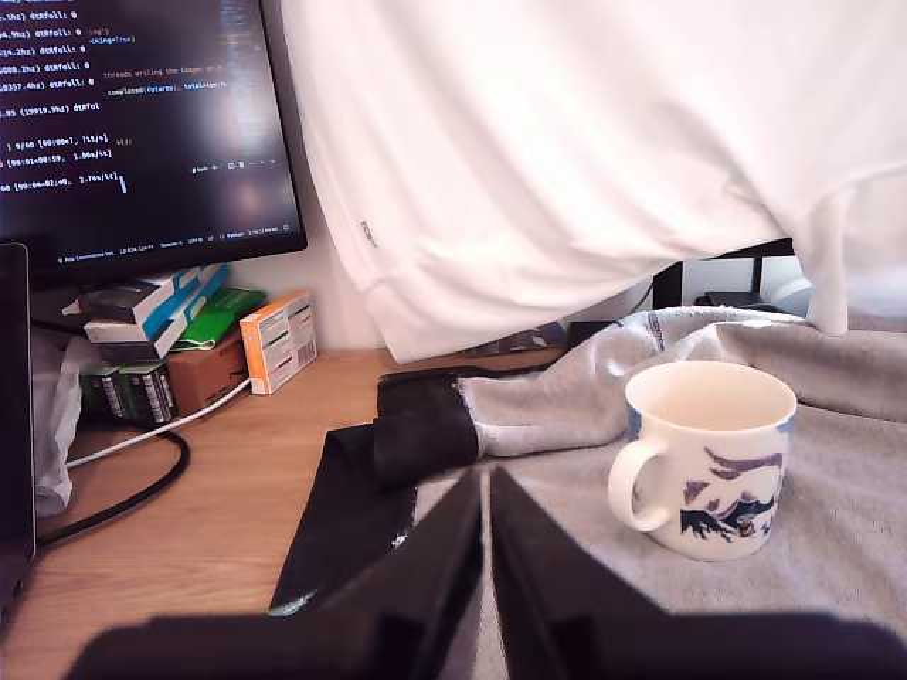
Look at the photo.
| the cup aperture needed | 7.6 centimeters |
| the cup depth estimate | 30.2 centimeters |
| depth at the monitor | 48.8 centimeters |
